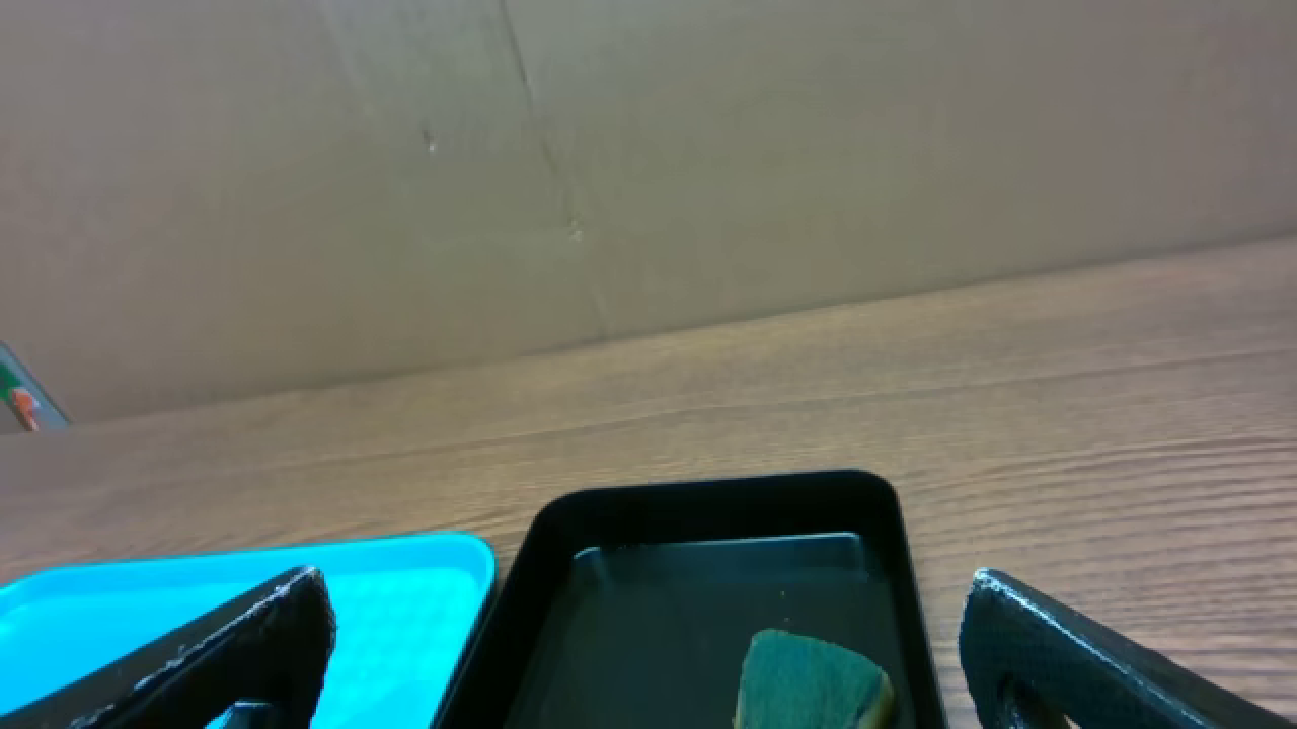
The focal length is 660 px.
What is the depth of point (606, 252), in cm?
60.8
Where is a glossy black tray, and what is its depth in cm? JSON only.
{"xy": [659, 568], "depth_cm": 35.6}
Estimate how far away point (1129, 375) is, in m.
0.409
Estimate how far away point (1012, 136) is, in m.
0.516
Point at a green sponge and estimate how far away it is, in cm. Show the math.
Position in the image: (813, 687)
Endpoints: (740, 679), (888, 679)
Span in the image = 888 - 740 = 148 px
Physical span ~ 5.5 cm
Distance from the camera = focal length * physical span / span in the image = 660 * 5.5 / 148 = 24.5 cm
